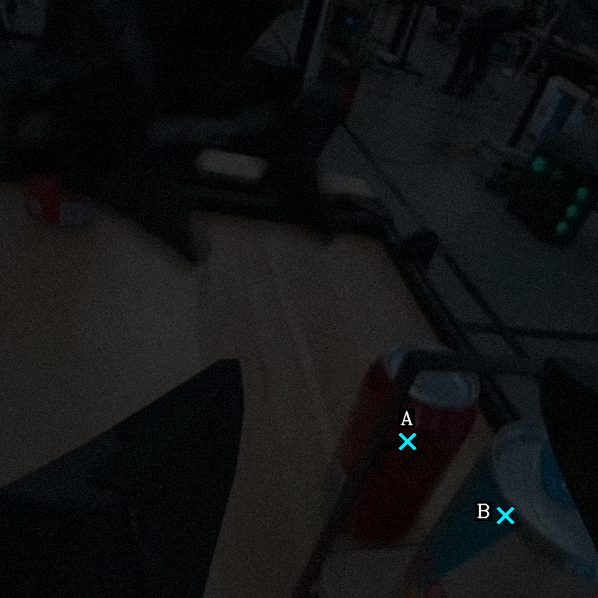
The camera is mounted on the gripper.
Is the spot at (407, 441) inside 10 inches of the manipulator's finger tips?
Yes
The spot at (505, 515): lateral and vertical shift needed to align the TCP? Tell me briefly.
Roughly 1.6 inches to the right and 2.3 inches down.
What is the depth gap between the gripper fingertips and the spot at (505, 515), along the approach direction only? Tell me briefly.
Approximately 1.2 inches.
